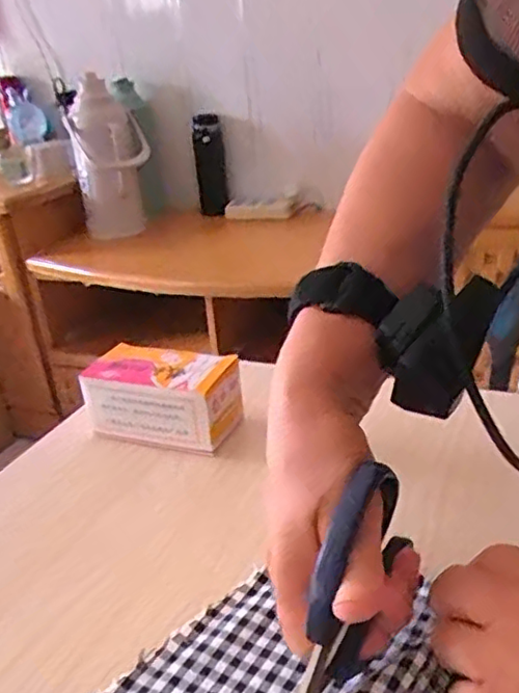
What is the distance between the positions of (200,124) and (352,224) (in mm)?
1532

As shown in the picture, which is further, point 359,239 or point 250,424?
point 250,424

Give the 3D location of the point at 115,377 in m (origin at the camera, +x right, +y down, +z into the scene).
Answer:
(-0.106, 0.024, 0.485)

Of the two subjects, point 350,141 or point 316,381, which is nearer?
point 316,381

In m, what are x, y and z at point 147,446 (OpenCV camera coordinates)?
(-0.084, 0.076, 0.490)

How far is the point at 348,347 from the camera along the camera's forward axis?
1.001 ft

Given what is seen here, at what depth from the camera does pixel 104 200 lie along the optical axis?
169.5cm

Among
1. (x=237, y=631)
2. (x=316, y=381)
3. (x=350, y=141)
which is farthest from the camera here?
(x=350, y=141)

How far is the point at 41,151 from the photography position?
1.77 m

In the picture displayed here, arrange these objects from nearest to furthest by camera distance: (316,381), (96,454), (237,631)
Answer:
(316,381), (237,631), (96,454)

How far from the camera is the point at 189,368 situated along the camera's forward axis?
48.2 centimetres

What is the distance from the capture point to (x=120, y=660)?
1.026ft

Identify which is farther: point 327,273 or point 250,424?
point 250,424

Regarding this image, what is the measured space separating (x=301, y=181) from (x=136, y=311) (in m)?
0.61

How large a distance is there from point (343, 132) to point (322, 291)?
1.80m

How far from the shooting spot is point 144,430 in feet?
1.59

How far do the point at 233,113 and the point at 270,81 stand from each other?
135mm

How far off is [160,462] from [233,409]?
68 mm

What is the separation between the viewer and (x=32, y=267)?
5.006ft

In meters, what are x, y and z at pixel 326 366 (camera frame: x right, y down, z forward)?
(0.031, 0.009, 0.298)

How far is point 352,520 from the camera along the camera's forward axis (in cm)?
25.4

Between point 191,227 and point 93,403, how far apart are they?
1.33 m

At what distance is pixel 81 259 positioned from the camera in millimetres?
1481
